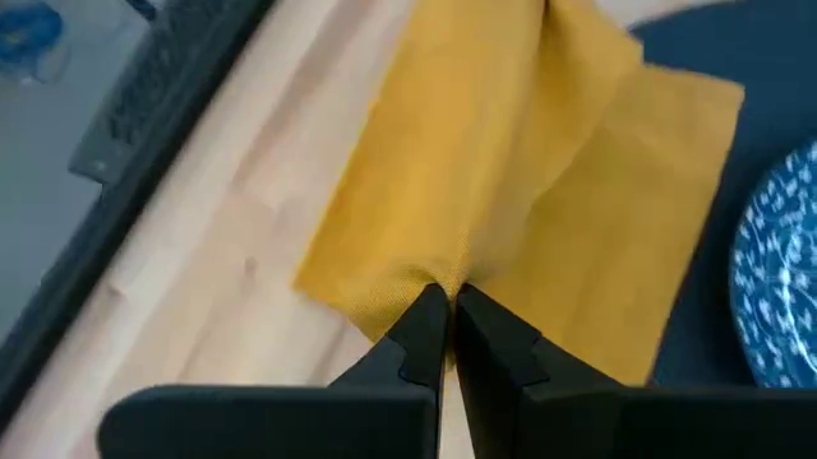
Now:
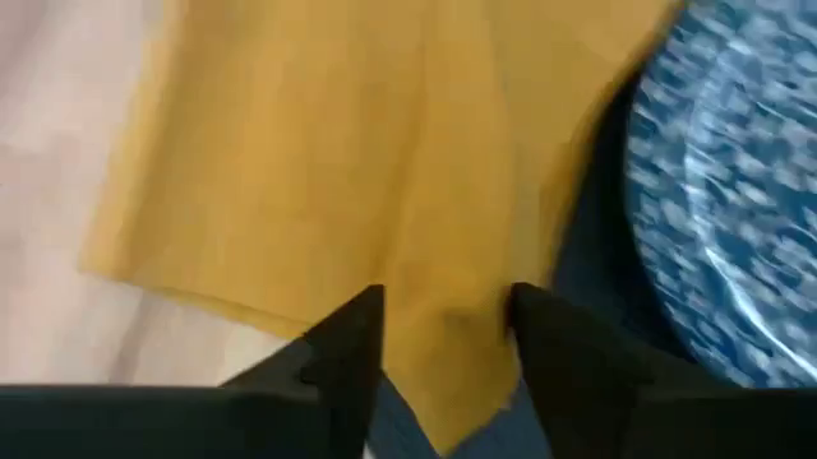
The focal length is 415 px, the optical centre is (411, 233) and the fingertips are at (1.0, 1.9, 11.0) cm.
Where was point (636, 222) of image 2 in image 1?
[734, 301]
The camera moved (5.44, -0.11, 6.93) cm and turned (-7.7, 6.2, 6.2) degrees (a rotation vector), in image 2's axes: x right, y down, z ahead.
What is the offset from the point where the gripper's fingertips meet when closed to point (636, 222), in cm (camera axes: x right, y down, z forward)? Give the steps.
Match in image 1: (734, 301)
Lens distortion: small, but the point shifts too little to triangulate reliably
Depth ~ 15.9 cm
Right of the camera = (x - centre x) * depth / focal length = (636 - 411) * 15.9 / 415 = 8.6 cm
Down from the camera = (y - centre y) * depth / focal length = (222 - 233) * 15.9 / 415 = -0.4 cm
Offset = (right, down, depth) - fingertips = (8.6, -0.4, 15.9) - (1.0, 1.9, 11.0) = (7.6, -2.3, 4.9) cm
Between the fingers? no
